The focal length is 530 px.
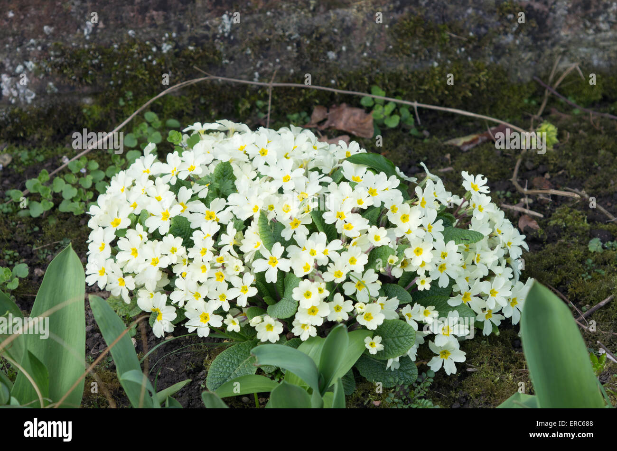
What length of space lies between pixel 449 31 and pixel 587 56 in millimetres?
1113

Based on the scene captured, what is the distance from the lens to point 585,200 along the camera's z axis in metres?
3.13

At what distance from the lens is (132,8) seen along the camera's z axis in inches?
147

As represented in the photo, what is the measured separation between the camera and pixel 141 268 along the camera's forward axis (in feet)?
6.42

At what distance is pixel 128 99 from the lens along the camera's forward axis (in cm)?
362

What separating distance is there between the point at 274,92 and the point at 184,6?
0.88 metres

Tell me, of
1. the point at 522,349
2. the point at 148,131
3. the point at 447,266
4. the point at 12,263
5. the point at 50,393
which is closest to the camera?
the point at 50,393

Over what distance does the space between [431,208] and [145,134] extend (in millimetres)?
2044

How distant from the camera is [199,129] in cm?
243

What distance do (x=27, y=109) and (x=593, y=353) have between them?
3.59 m

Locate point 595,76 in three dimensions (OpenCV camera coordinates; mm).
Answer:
(2163, -1122, 4016)

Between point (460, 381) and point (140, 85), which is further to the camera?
point (140, 85)

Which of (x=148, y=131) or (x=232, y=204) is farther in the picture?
(x=148, y=131)

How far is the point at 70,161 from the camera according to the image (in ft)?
9.98

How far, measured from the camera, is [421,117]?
384 cm

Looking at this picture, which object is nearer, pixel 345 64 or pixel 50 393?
pixel 50 393

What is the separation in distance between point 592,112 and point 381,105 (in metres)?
1.50

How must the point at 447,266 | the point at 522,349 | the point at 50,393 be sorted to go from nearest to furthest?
the point at 50,393 < the point at 447,266 < the point at 522,349

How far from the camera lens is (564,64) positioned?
4008 mm

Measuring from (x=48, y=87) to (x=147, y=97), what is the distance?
66 centimetres

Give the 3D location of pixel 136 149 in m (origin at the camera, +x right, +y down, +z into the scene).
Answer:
(-1.14, -0.50, 3.52)

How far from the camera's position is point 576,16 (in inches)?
158

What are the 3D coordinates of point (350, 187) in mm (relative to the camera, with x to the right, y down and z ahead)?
(156, -141, 1982)
